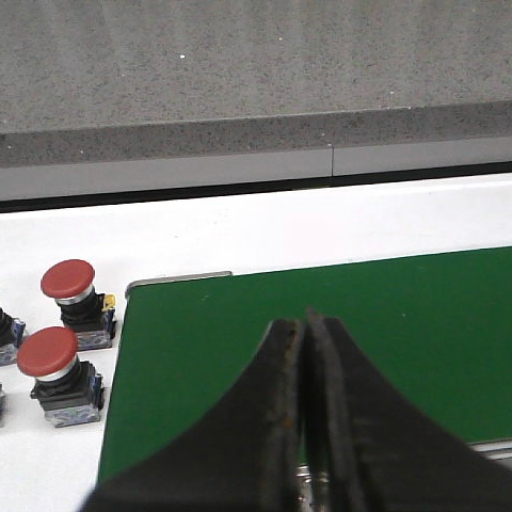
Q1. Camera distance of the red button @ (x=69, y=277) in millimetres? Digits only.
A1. 391

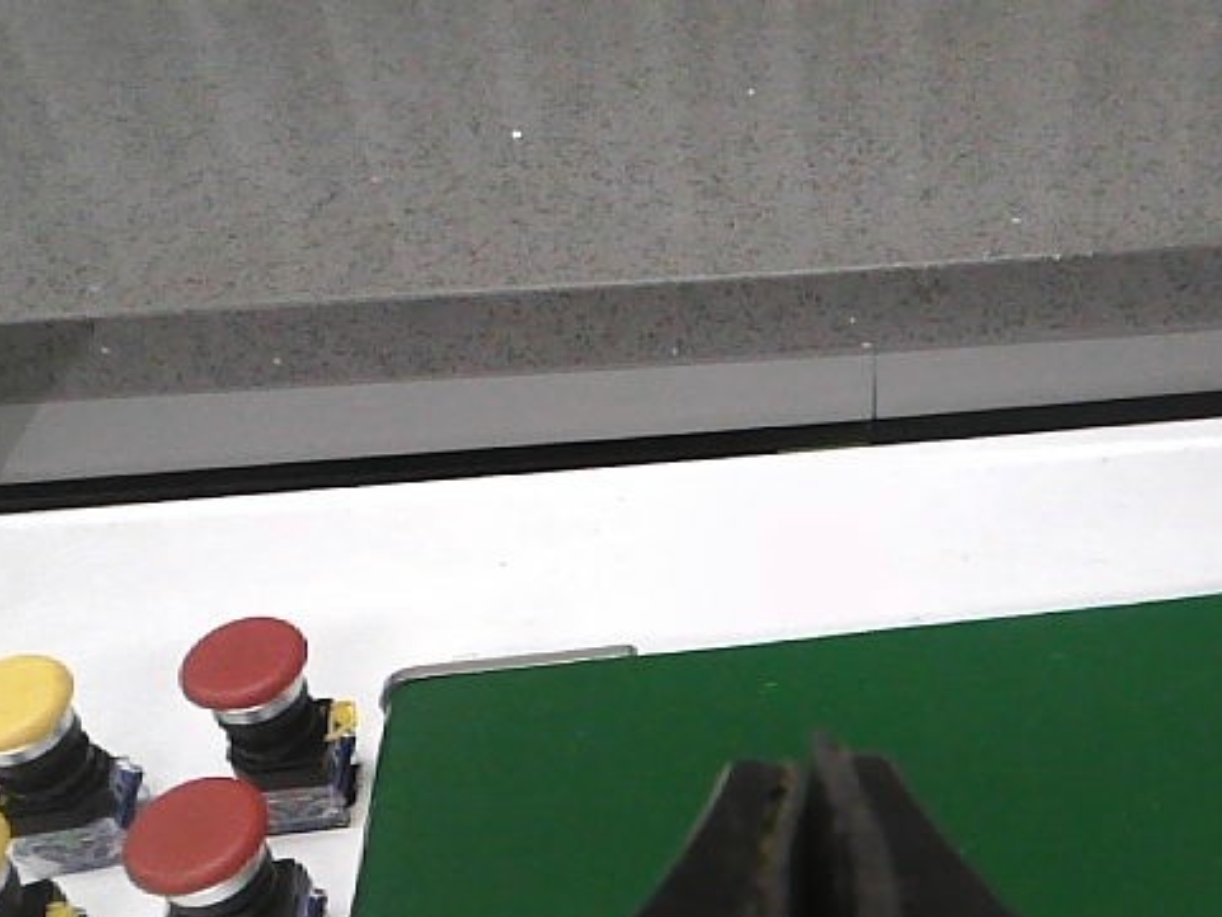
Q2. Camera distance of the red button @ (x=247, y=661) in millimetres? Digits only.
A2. 391

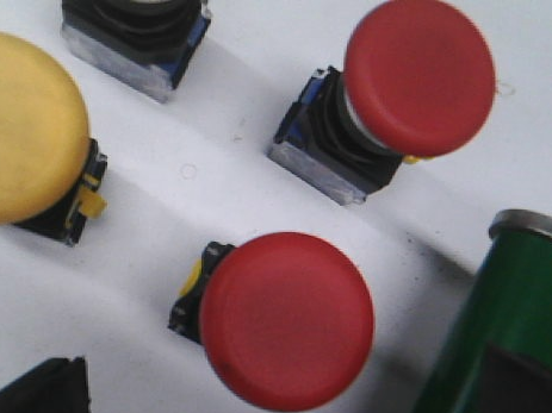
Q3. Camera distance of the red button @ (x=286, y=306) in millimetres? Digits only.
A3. 123

